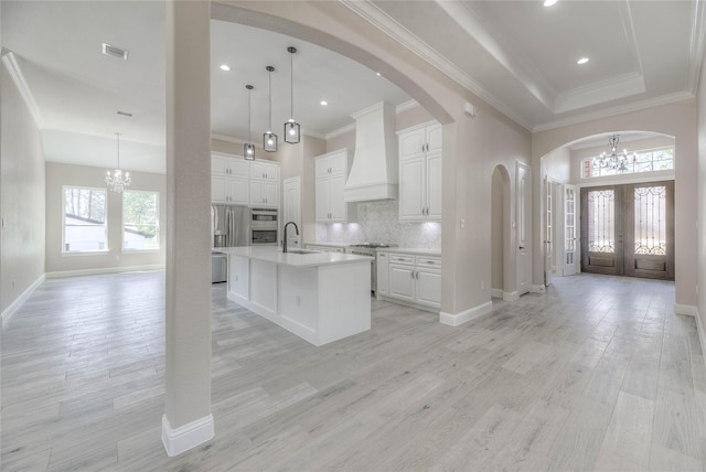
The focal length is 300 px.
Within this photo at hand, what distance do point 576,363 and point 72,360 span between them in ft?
15.2

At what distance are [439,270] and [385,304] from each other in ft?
3.56

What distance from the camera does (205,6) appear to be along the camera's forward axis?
1.71m

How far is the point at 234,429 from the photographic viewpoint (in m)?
1.87

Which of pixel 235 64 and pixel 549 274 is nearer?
pixel 235 64

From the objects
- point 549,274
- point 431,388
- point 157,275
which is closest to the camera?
point 431,388

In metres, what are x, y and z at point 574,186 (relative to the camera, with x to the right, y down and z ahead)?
(5.89, -1.31, 8.08)

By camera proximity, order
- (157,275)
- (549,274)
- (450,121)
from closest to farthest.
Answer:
(450,121) → (549,274) → (157,275)

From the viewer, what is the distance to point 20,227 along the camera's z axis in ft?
15.6

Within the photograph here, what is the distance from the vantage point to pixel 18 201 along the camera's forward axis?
464cm

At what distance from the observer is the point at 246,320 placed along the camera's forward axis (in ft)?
13.1

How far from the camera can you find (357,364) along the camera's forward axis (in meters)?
2.73

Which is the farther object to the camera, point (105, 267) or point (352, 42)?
point (105, 267)

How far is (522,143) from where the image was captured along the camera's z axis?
5355mm

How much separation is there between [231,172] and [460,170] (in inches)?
199

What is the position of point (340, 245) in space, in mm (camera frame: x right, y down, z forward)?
(-246, 182, 5883)

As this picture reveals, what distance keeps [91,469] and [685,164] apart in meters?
6.79

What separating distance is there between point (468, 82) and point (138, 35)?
151 inches

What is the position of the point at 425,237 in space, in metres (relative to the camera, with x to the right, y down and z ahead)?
(1.26, 0.03, 5.29)

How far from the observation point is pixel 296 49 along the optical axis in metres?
3.55

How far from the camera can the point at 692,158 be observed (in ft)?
13.4

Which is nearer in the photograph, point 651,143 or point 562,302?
point 562,302

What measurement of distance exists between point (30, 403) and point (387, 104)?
5.44 m
